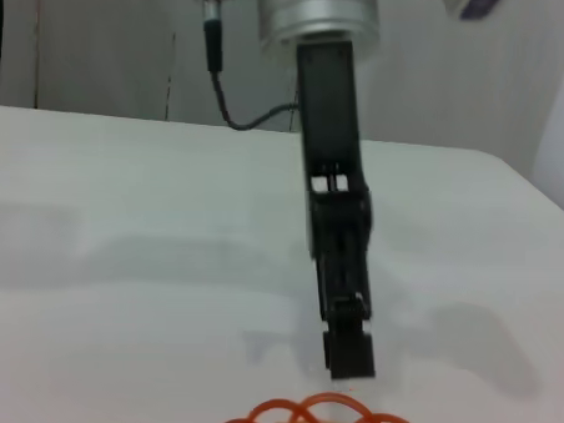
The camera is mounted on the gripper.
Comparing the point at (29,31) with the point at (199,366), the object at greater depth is the point at (29,31).
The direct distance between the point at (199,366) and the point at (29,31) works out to 109.1 cm.
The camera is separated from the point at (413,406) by 43.1 cm.
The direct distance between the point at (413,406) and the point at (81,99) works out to 112.6 cm.
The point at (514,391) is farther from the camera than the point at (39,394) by 7.7 cm.
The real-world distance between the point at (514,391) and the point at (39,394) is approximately 27.3 cm.
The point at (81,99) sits 141.2 cm from the camera.
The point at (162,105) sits 141.5 cm from the camera.
